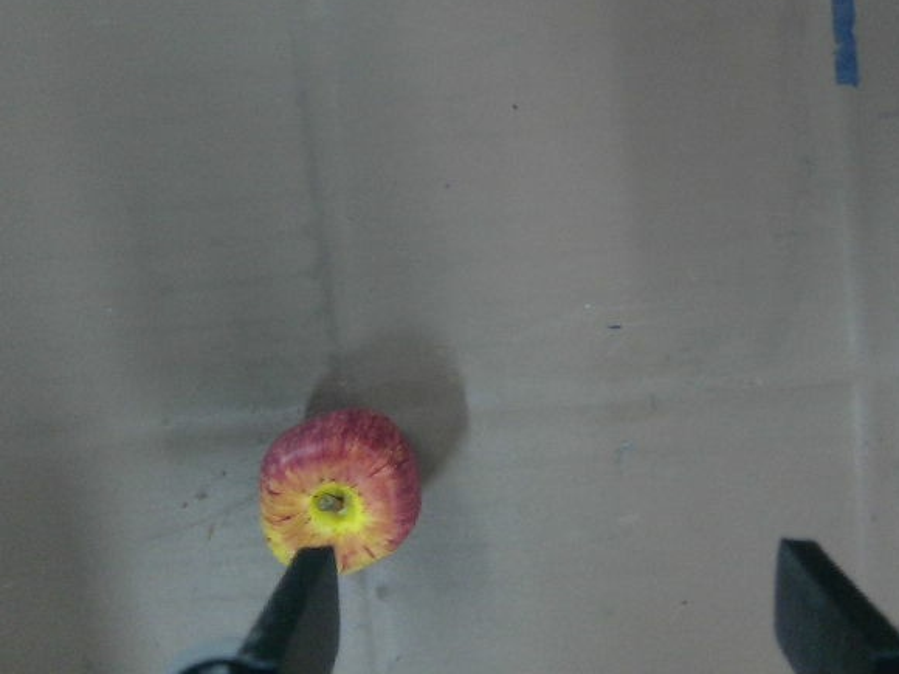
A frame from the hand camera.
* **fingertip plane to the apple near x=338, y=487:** 11.5 cm
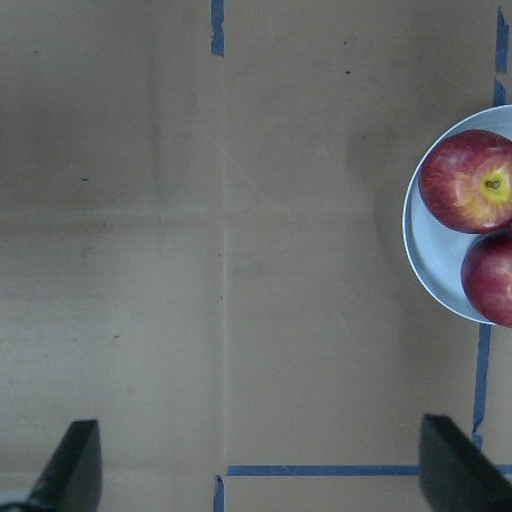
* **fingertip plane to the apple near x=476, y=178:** 22.6 cm
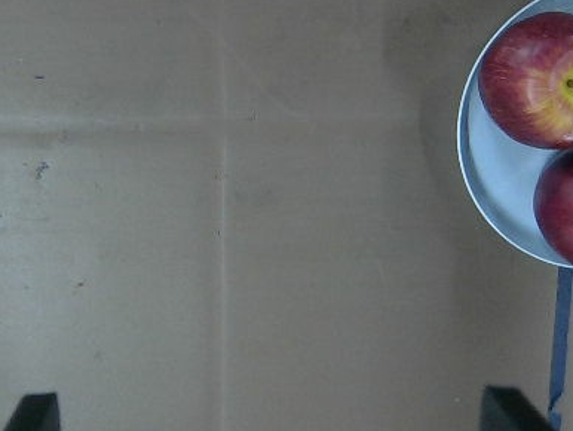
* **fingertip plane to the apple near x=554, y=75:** 22.5 cm
